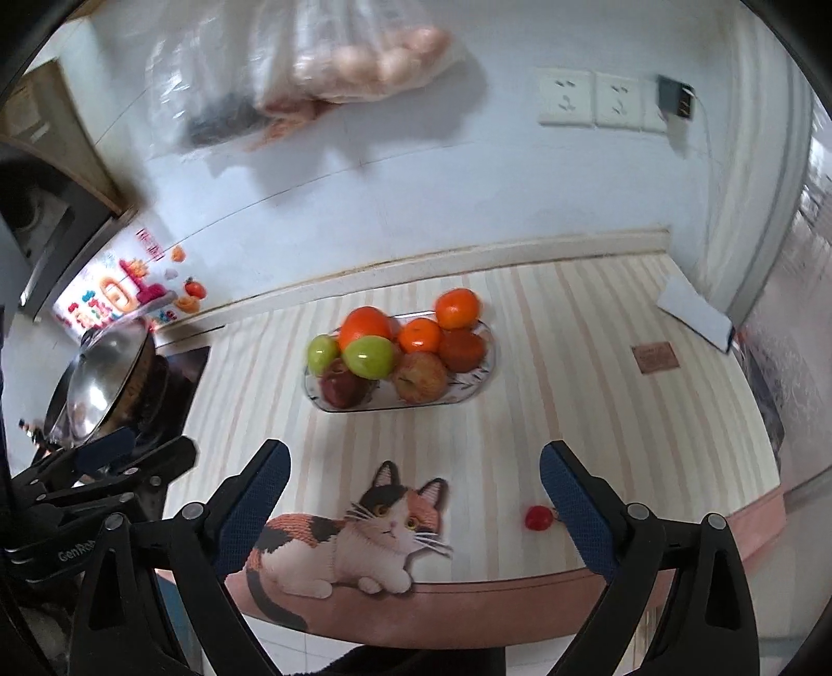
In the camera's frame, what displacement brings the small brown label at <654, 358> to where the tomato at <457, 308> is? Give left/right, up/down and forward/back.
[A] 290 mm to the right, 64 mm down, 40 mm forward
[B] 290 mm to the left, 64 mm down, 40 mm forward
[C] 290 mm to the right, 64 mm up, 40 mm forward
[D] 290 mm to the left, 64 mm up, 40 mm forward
D
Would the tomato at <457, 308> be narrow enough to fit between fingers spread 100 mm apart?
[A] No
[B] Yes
B
